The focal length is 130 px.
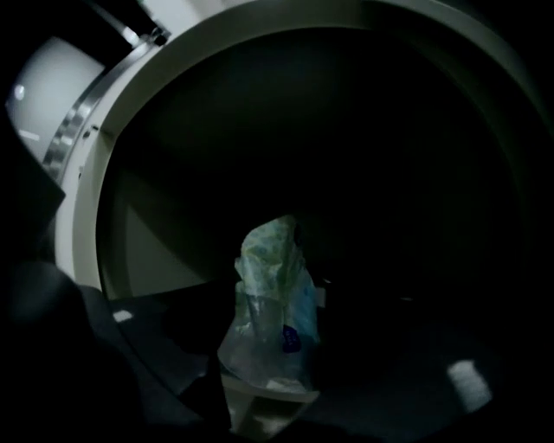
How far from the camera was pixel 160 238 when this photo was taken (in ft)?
0.509

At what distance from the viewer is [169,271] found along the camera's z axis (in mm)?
161

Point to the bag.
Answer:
(269,312)
